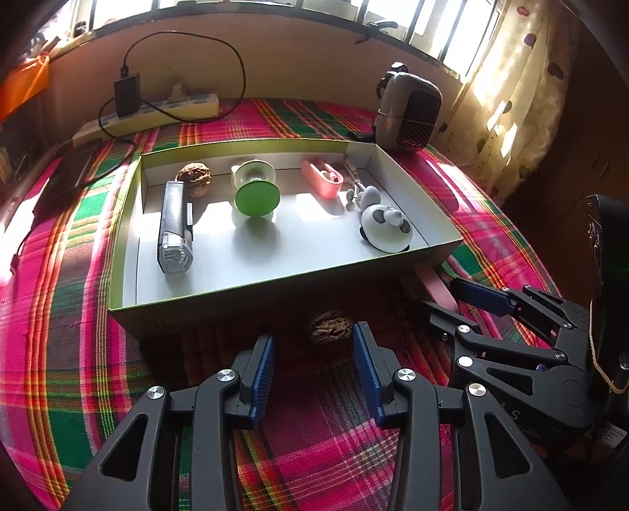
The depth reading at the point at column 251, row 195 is 16.2 cm.
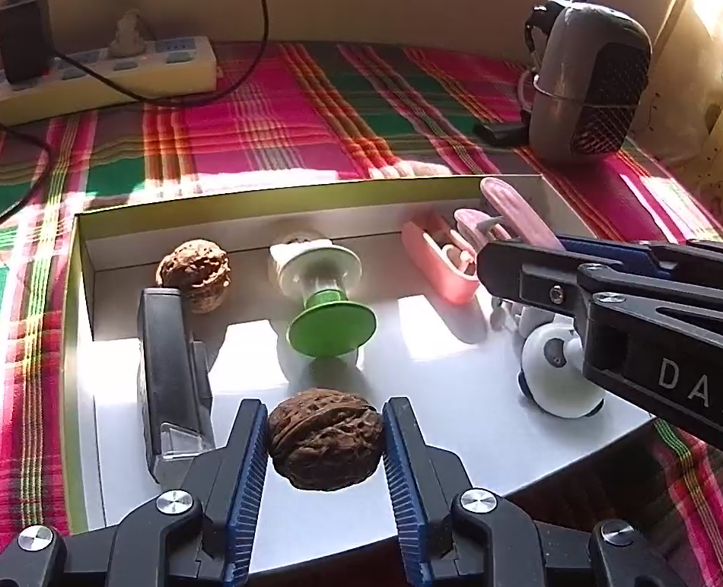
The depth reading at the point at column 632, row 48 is 27.7 cm.
